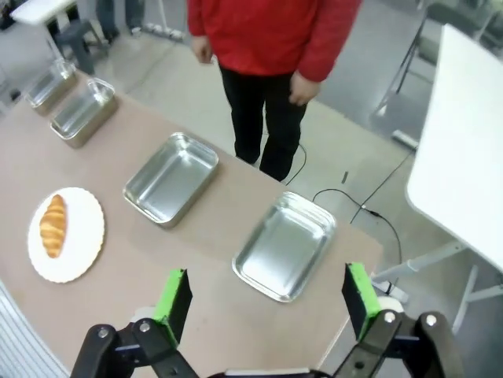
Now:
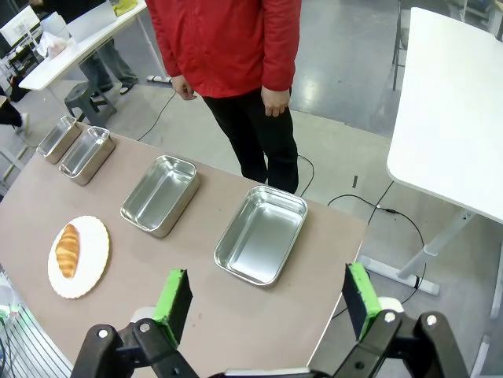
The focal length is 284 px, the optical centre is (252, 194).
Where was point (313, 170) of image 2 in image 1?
[306, 158]
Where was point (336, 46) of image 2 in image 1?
hidden
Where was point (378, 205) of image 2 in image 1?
[363, 206]
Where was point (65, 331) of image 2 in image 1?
[47, 318]
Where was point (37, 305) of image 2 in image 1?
[14, 283]
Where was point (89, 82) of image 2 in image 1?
[85, 19]
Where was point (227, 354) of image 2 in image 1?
[233, 364]
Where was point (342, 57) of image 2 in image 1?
[351, 48]
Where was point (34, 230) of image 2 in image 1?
[13, 191]
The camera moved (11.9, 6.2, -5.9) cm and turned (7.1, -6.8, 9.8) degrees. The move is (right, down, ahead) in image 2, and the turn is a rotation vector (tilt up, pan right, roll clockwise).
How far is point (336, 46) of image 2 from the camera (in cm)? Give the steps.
In image 1: hidden, so can't triangulate
Depth ≈ 241.8 cm
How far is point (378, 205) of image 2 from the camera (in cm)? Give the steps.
In image 1: (363, 206)
Lens distortion: too large to triangulate
Depth ≈ 151.2 cm
